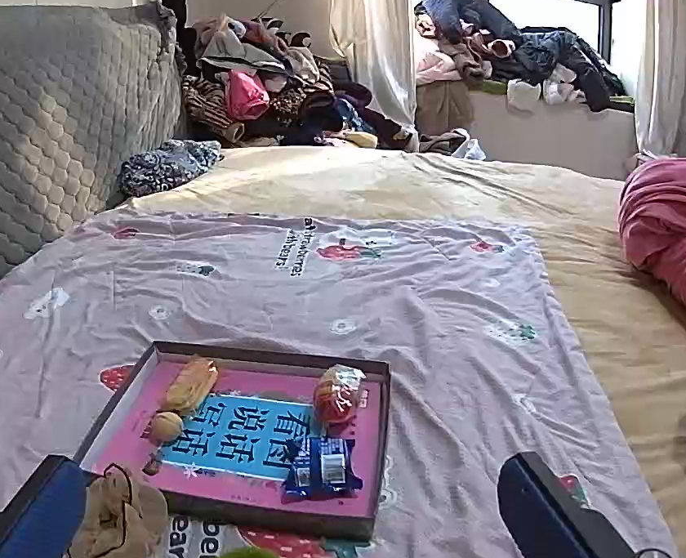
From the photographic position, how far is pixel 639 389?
1.921 feet

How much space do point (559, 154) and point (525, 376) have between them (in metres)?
2.541

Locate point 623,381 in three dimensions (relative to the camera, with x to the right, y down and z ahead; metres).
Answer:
(0.390, 0.132, 0.605)

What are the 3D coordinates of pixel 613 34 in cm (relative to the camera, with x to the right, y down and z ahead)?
(195.8, -175.3, 289.5)

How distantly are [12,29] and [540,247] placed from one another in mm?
1338

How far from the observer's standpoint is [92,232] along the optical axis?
98.4 centimetres

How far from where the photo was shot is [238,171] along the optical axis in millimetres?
1512

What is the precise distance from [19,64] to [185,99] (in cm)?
91.0

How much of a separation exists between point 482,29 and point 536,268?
2485 millimetres

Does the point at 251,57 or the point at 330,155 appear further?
the point at 251,57

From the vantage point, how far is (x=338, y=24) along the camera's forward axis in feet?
8.021

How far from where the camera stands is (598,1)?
2833mm

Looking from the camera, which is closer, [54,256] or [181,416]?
[181,416]

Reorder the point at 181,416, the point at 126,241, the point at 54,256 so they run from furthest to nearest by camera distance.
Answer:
the point at 126,241, the point at 54,256, the point at 181,416

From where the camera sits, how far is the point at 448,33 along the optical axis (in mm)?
2658

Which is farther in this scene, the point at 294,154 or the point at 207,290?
the point at 294,154

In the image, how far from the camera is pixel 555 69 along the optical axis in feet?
8.448

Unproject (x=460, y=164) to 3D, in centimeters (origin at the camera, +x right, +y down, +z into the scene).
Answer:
(39.0, -37.8, 160.1)

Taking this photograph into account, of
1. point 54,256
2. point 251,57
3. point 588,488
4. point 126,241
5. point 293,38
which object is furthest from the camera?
point 293,38

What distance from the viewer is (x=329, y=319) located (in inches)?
28.01

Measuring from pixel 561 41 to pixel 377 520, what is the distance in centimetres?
304.5

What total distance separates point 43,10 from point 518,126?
2.469 meters

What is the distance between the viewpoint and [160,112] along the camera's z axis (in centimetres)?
161.4
